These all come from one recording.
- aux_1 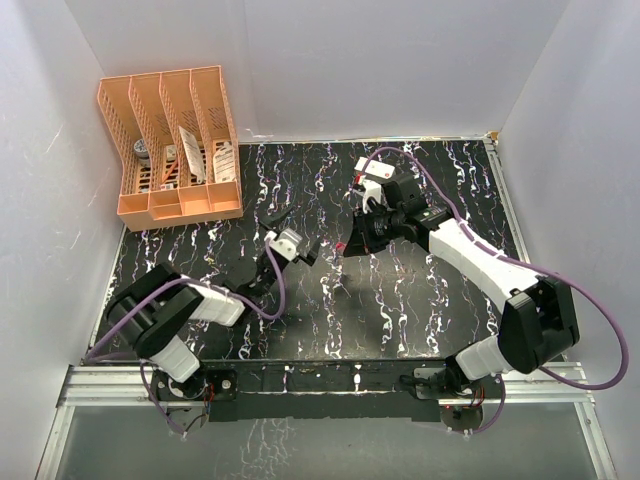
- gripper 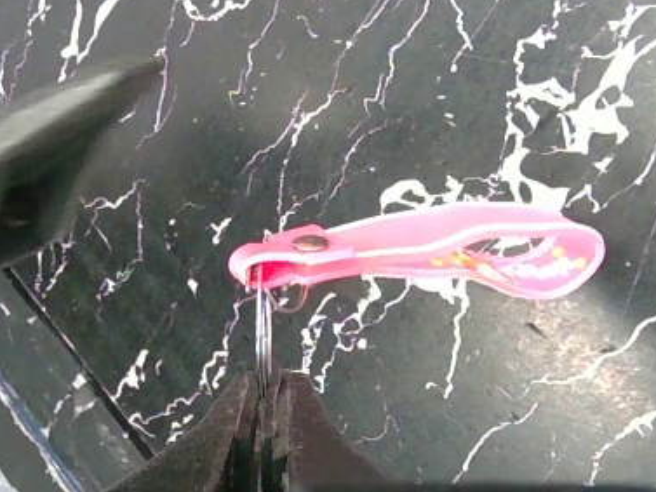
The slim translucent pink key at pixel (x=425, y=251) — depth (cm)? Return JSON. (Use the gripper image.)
{"value_cm": 15.6}
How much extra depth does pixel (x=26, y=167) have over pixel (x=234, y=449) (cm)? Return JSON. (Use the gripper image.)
{"value_cm": 4.5}
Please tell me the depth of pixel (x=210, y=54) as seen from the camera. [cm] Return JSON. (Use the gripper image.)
{"value_cm": 32.9}
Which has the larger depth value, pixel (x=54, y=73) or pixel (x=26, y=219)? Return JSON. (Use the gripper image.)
{"value": "pixel (x=54, y=73)"}
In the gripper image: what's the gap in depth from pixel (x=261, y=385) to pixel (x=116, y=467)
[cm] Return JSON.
{"value_cm": 26.1}
